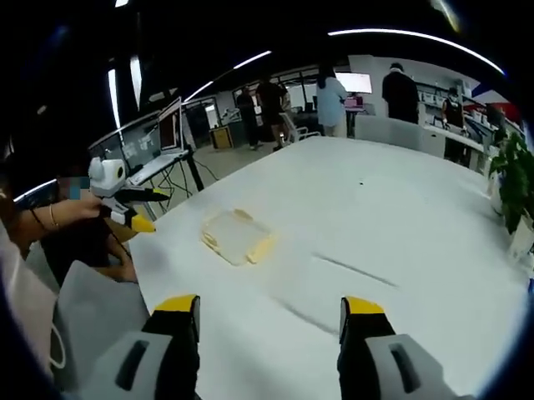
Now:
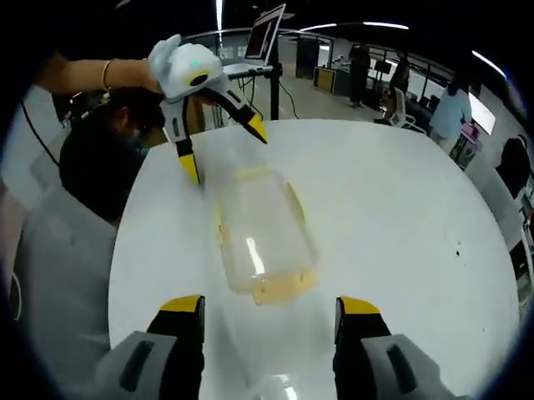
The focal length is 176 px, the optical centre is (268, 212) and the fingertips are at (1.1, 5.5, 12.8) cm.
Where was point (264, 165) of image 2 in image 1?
[217, 212]
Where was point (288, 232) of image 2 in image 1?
[248, 229]
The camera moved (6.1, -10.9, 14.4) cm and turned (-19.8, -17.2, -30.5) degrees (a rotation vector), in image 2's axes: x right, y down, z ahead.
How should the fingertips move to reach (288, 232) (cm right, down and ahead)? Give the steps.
In image 1: (248, 229)
Lens distortion: small
Corrected for the turn = (248, 229) rotated by (19.8, 17.2, 30.5) degrees = (310, 171)
Shift in y = 171 - 232 = -61 px
Pixels from centre = 171 - 212 = -41 px
Depth = (focal length * move down - pixels from centre * move ahead) / shift = (176 * (-10.9) - (-41) * 14.4) / (-61) = (-1918.4 - (-590.4)) / (-61) = -1328 / (-61) = 21.8 cm
Right of the camera = (x - centre x) * depth / focal length = (288 - 268) * 21.8 / 176 = 2.5 cm
Down from the camera = (y - centre y) * depth / focal length = (232 - 212) * 21.8 / 176 = 2.5 cm
From the fingertips = (right, down, depth) - fingertips = (2.5, 2.5, 21.8) - (1.1, 5.5, 12.8) = (1.4, -3.0, 9.0) cm
Between the fingers? no
